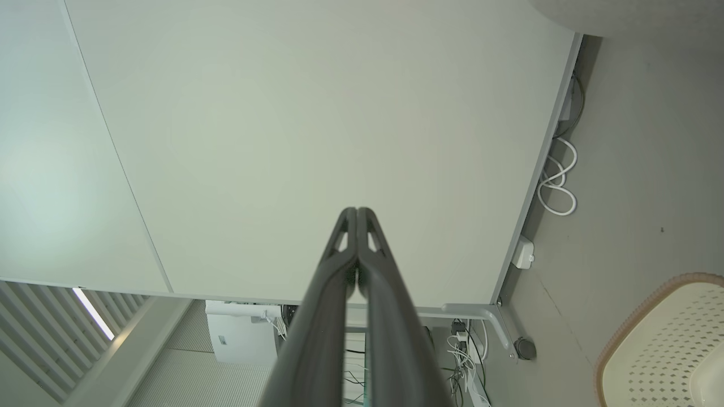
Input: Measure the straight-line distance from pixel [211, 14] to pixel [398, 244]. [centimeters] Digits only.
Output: 74.9
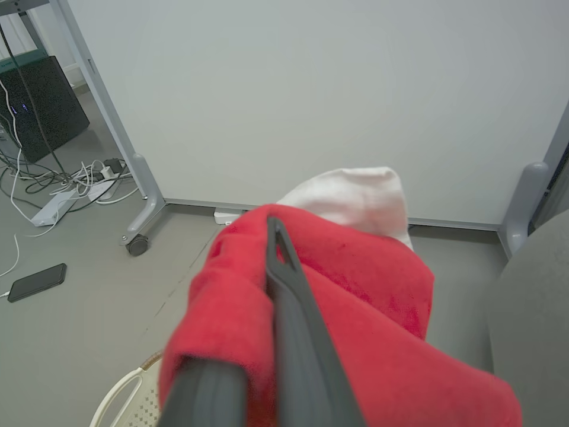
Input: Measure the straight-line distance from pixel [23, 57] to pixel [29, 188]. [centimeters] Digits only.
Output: 76.0
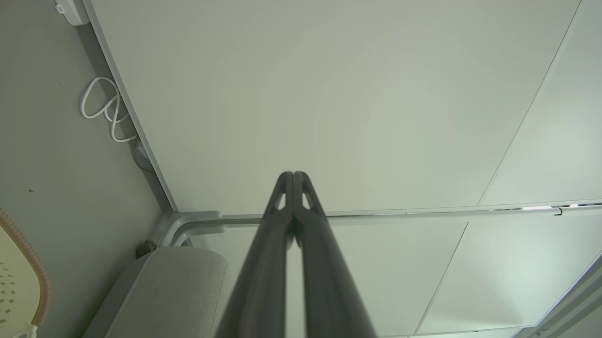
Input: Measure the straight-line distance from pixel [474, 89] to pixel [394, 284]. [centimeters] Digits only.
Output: 94.2
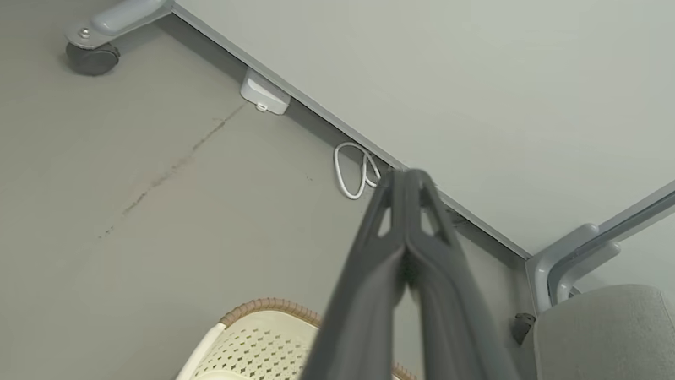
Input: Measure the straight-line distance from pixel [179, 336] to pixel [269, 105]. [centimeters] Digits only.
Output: 46.2
